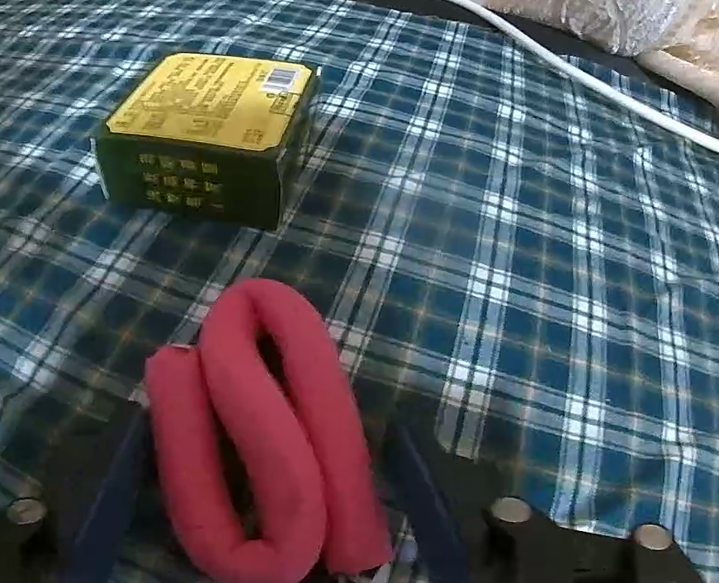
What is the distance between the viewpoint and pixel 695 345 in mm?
163

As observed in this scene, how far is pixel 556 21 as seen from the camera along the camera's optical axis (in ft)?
0.966

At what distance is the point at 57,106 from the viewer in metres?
0.202

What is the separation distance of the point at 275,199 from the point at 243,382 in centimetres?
6.7

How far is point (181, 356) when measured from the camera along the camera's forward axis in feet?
0.386

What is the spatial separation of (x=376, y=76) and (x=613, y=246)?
139 millimetres

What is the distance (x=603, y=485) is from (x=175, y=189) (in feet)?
0.533

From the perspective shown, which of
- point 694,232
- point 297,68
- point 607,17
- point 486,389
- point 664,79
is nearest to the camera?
point 486,389

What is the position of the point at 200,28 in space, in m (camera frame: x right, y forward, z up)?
(-0.089, 0.260, 0.156)

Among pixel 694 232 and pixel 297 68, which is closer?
pixel 297 68

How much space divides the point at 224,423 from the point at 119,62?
0.216 meters

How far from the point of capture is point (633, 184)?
218mm

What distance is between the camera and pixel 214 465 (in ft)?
0.344

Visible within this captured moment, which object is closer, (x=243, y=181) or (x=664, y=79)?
(x=243, y=181)

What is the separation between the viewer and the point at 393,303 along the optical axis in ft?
0.513

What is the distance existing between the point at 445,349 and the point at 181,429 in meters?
0.079

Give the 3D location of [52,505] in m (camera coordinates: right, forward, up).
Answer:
(-0.050, 0.068, -0.037)

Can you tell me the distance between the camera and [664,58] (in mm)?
269

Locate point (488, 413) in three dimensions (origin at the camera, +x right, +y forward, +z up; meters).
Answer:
(0.037, 0.137, -0.034)

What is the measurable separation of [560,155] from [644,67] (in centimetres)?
16.0

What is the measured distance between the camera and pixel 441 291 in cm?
16.2

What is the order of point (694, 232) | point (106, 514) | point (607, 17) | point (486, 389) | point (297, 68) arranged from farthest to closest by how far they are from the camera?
point (607, 17) > point (694, 232) > point (297, 68) > point (486, 389) > point (106, 514)

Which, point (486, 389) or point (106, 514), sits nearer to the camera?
point (106, 514)
